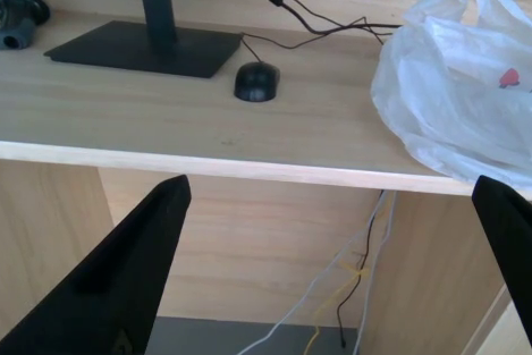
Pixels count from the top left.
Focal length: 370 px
Width of the mouse near (x=258, y=75) please.
2.0 inches

Which is further off, the bag near (x=503, y=108) or the mouse near (x=258, y=75)?
The mouse

Estimate the real-world distance between the mouse near (x=258, y=75) and the bag near (x=503, y=108).
11.4 inches

